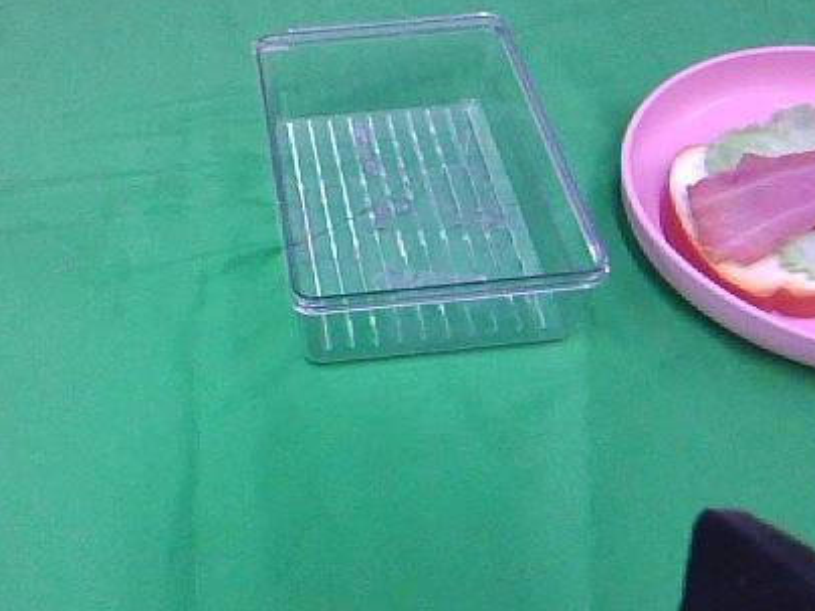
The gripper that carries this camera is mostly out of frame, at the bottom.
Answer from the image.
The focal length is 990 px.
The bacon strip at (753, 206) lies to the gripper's right.
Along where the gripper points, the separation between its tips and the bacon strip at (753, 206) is 34cm.
